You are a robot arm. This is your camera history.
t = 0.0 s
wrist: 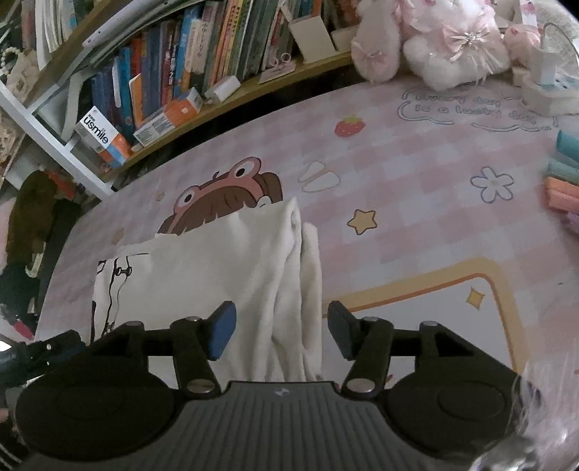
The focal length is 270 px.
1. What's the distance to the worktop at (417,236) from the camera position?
Approx. 19.7cm
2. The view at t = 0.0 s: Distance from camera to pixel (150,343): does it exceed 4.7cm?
Yes
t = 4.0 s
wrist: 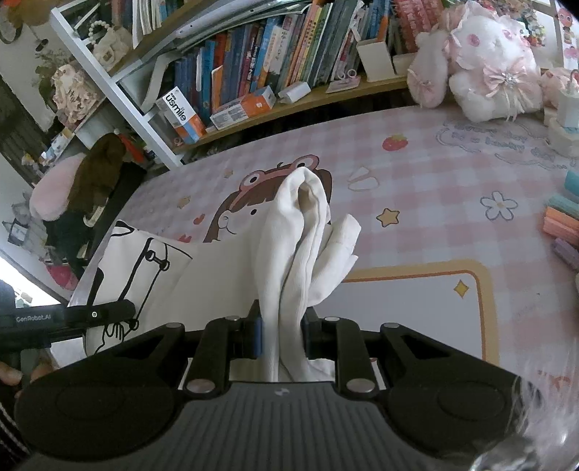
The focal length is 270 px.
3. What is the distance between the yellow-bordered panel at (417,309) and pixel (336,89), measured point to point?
Approx. 42.3cm
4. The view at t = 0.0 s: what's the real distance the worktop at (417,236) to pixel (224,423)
Approx. 19.3cm
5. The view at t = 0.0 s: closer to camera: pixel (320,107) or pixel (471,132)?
Pixel (471,132)
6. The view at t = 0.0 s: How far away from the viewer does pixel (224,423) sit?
Approx. 4.4cm
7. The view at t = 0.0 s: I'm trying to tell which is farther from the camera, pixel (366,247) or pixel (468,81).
Pixel (468,81)
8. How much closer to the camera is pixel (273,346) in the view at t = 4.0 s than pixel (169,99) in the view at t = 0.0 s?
34.9cm
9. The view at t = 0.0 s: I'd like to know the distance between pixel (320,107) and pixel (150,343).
Approx. 36.5cm
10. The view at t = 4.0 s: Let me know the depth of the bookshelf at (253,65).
Approx. 48.9cm
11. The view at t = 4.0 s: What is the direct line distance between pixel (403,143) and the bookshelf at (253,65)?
Approx. 35.7cm
